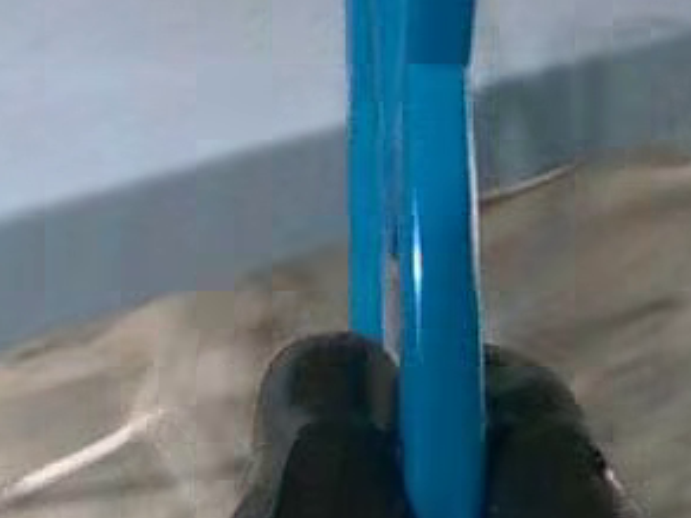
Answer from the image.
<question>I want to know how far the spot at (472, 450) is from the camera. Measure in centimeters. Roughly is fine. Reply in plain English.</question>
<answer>Along the camera's viewing axis, the spot at (472, 450) is 7 cm out.</answer>
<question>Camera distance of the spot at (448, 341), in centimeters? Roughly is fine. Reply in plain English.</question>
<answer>In this image, the depth of the spot at (448, 341) is roughly 7 cm.</answer>
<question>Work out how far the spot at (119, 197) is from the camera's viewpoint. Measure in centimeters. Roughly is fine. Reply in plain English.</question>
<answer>Relative to the camera, the spot at (119, 197) sits at a depth of 23 cm.</answer>
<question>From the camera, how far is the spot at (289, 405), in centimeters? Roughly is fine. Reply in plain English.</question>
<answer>The distance between the lens and the spot at (289, 405) is 8 cm.</answer>
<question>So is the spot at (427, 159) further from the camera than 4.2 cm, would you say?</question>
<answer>yep</answer>
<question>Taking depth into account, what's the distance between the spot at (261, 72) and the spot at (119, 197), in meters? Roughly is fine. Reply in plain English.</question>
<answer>The estimated distance from the spot at (119, 197) to the spot at (261, 72) is 0.08 m.</answer>
